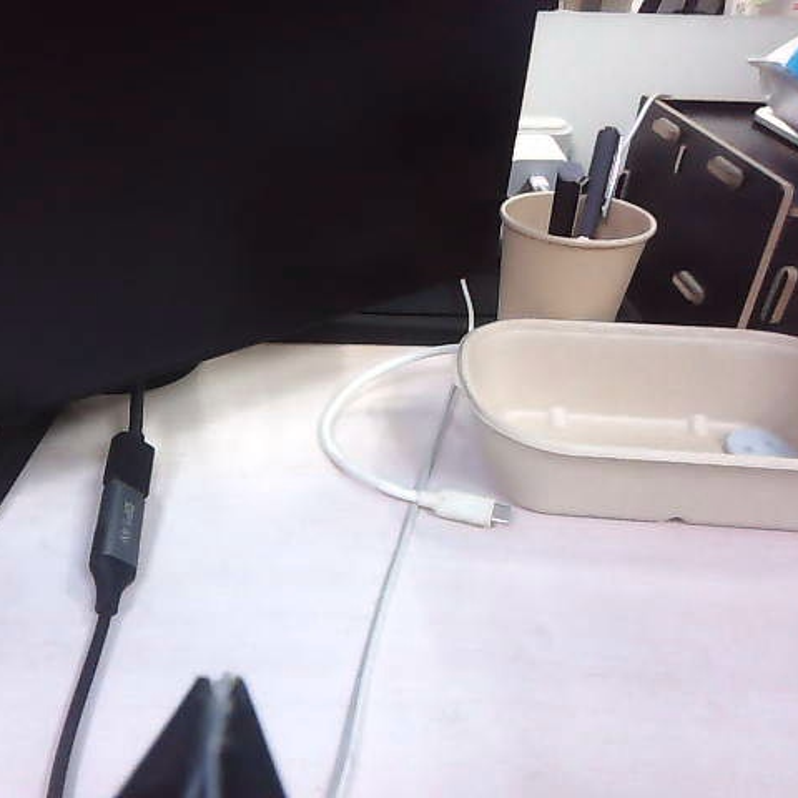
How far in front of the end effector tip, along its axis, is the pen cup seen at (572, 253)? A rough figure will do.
0.29 m
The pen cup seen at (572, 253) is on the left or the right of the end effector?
right
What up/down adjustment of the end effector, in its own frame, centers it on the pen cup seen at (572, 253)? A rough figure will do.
down by 0.04 m
